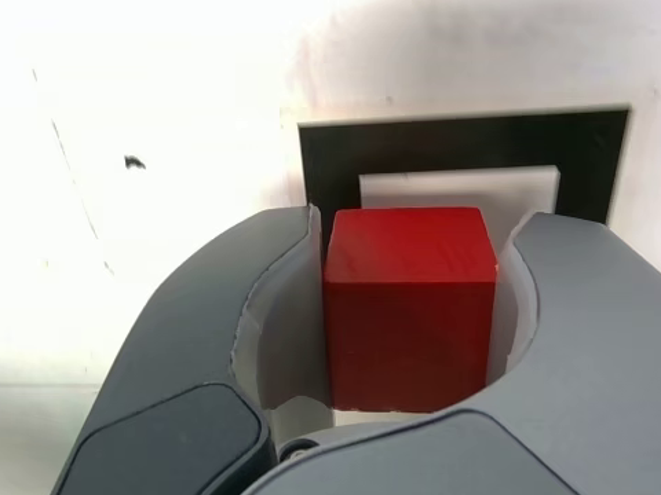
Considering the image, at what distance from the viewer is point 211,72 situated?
0.161 m

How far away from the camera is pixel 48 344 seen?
22.1 centimetres

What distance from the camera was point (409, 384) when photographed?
128 millimetres

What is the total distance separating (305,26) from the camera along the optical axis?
0.501 ft

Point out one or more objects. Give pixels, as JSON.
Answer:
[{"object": "red cube", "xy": [408, 304]}]

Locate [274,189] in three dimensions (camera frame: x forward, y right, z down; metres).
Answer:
(0.178, -0.018, -0.019)

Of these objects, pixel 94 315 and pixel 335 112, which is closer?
pixel 335 112

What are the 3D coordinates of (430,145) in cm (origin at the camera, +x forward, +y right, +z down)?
(16.7, 3.1, -3.1)

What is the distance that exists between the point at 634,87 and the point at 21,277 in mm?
219

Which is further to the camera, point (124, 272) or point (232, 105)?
point (124, 272)

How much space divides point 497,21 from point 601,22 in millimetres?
27

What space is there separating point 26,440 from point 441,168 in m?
0.234

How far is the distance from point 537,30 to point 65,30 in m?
0.135

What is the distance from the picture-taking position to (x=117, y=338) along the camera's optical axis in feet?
0.711

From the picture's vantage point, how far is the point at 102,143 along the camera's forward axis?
0.572ft

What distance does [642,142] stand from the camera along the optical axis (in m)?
0.162

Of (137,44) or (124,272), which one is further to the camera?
(124,272)

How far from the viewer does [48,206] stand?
0.188 metres
